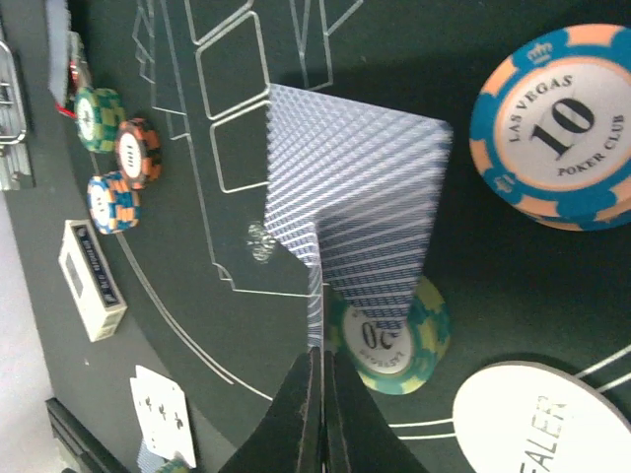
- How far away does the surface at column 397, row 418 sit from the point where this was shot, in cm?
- 14.3 cm
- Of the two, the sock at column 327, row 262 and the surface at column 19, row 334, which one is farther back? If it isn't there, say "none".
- none
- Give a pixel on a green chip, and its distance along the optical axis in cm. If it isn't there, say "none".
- column 389, row 340, 12.0 cm
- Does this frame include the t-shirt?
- no
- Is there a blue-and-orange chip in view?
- yes
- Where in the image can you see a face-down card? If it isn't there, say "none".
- column 360, row 197
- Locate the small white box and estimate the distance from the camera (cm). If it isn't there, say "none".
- column 91, row 276, 31.3 cm
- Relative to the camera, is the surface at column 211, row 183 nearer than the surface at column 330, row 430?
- no
